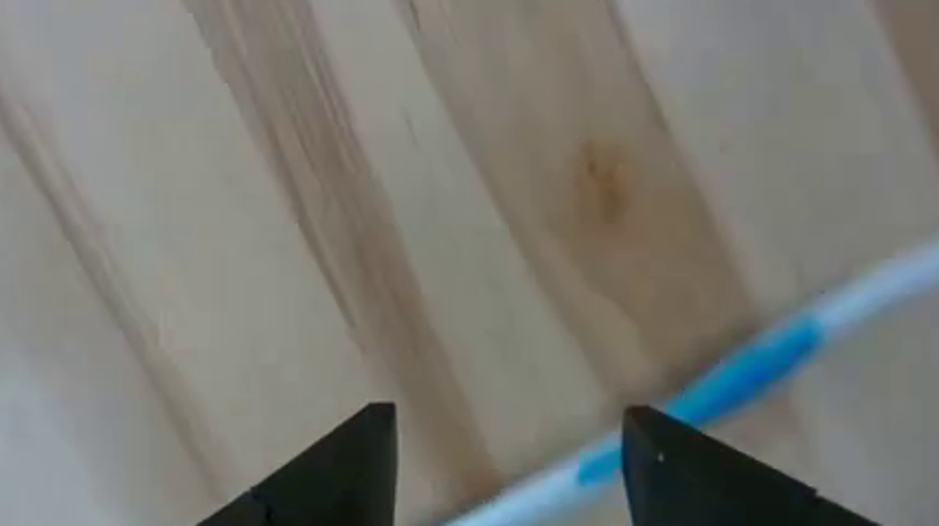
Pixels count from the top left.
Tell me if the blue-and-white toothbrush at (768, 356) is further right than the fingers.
yes
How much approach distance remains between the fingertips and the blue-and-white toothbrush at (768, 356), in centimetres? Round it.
about 5cm
